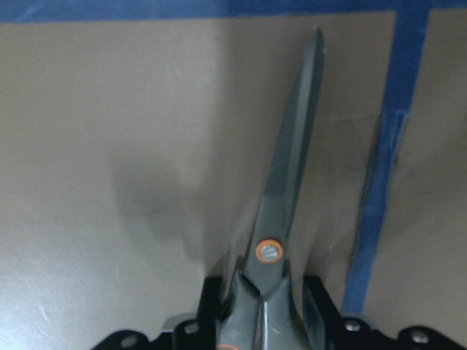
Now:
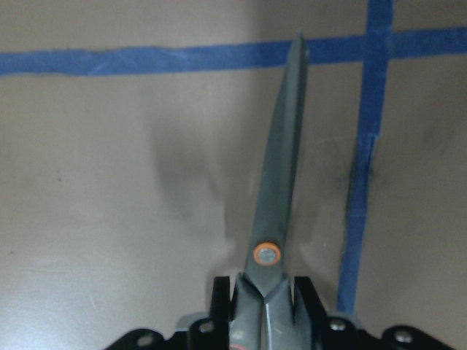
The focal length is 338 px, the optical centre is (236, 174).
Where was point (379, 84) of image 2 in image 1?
[415, 42]
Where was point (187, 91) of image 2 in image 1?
[155, 46]
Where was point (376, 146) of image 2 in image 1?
[404, 127]
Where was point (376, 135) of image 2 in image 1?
[405, 112]
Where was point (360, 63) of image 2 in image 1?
[392, 13]
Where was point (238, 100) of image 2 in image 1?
[225, 61]
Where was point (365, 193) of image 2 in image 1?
[384, 187]
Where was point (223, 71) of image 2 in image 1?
[205, 18]
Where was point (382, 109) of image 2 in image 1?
[416, 77]
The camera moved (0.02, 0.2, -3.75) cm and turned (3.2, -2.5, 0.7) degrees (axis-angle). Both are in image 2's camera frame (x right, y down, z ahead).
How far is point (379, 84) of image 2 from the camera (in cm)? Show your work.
In image 1: (415, 42)
Lens distortion: small
Without the rotation = (415, 42) rotated by (-3.2, 2.5, -0.7) degrees = (429, 58)
Shift in x = 429 - 379 = 50 px
Pixels from centre = 429 - 236 = 193 px
Depth = (focal length × move right - pixels from centre × move ahead) / shift = (338 × 0.02 - 193 × (-3.75)) / 50 = (6.76 - (-723.75)) / 50 = 730.51 / 50 = 14.6 cm
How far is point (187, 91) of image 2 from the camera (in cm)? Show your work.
In image 1: (155, 46)
Lens distortion: small
Without the rotation = (155, 46) rotated by (-3.2, 2.5, -0.7) degrees = (170, 69)
Shift in y = 69 - 91 = -22 px
Pixels from centre = 69 - 174 = -105 px
Depth = (focal length × move down - pixels from centre × move ahead) / shift = (338 × 0.2 - (-105) × (-3.75)) / (-22) = (67.6 - 393.75) / (-22) = -326.15 / (-22) = 14.8 cm
